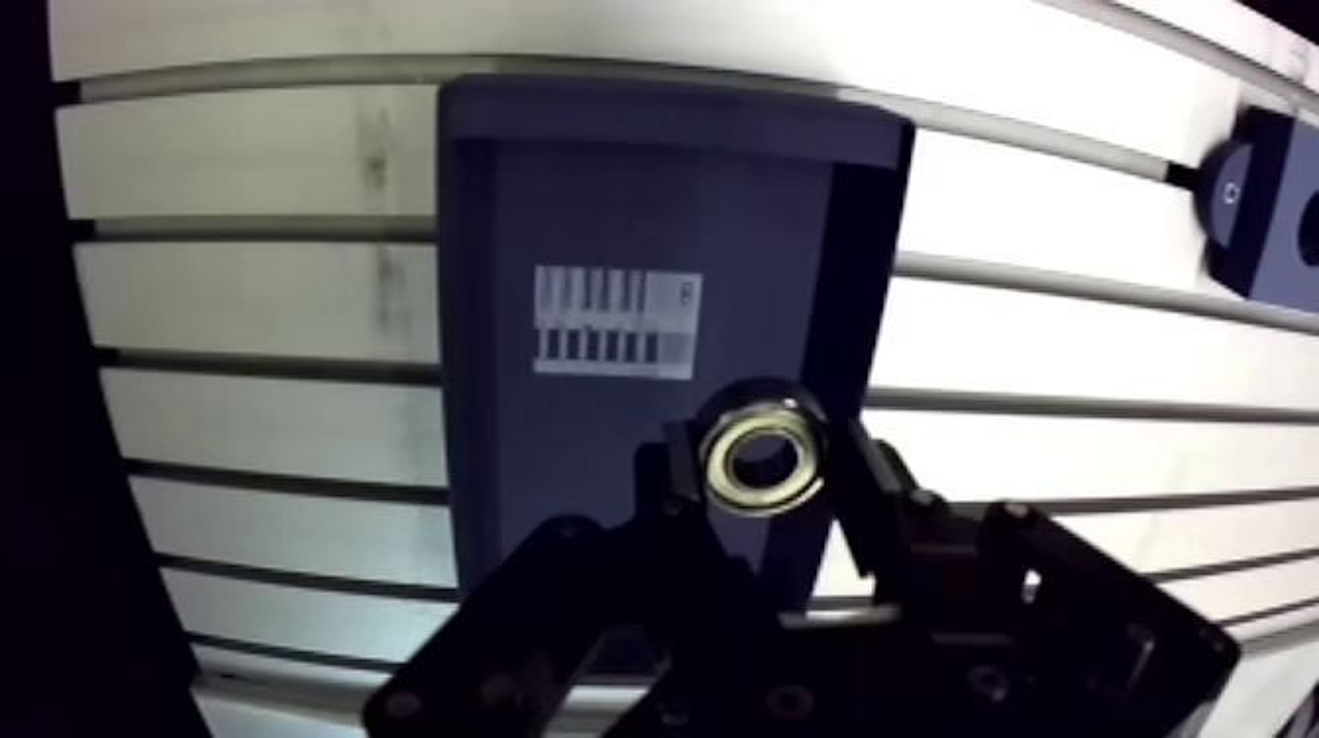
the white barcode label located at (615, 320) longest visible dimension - 51 millimeters
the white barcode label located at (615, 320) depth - 232 millimeters
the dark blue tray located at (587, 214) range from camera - 216 millimeters
